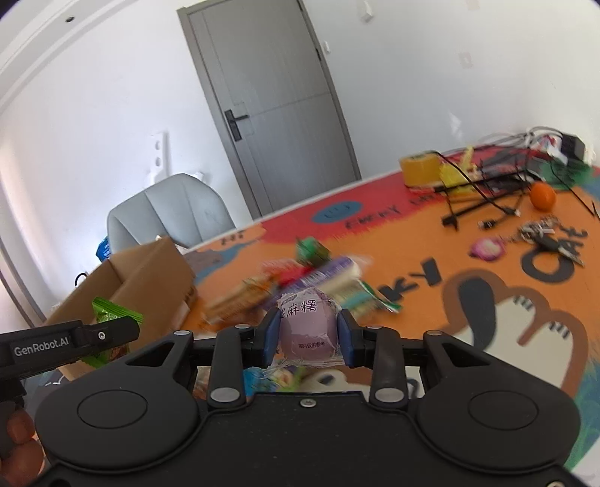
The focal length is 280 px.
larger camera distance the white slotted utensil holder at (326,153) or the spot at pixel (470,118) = white slotted utensil holder not found
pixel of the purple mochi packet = (307,329)
